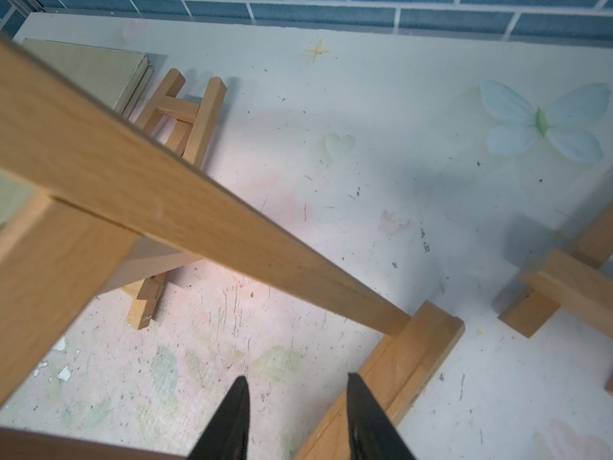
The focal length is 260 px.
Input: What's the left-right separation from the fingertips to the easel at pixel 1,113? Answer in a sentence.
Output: To line the gripper up with the easel at pixel 1,113, it needs to move 1.8 in left.
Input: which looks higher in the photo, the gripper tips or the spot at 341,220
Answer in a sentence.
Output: In the photo, the spot at 341,220 appears higher than the gripper tips.
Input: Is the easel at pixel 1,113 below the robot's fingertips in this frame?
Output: No.
